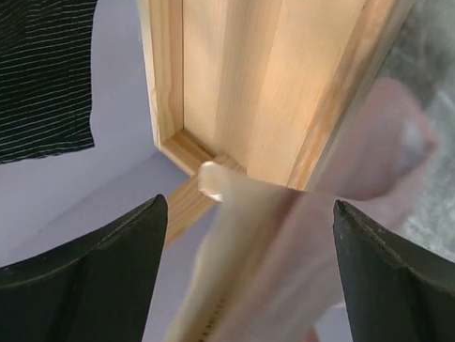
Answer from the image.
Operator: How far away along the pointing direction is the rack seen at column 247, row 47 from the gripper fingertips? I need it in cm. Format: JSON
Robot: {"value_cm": 24.4}
